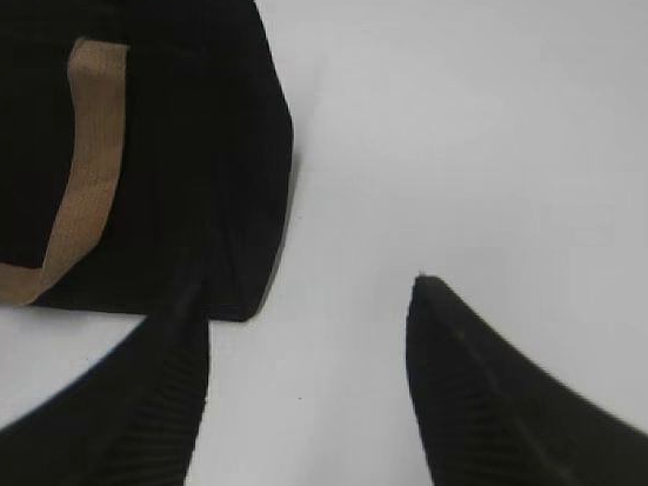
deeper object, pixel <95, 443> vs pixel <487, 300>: pixel <487, 300>
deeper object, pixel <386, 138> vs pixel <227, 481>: pixel <386, 138>
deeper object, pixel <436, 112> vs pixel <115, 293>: pixel <436, 112>
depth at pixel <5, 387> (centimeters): 32.9
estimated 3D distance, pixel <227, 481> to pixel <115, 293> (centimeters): 12.6
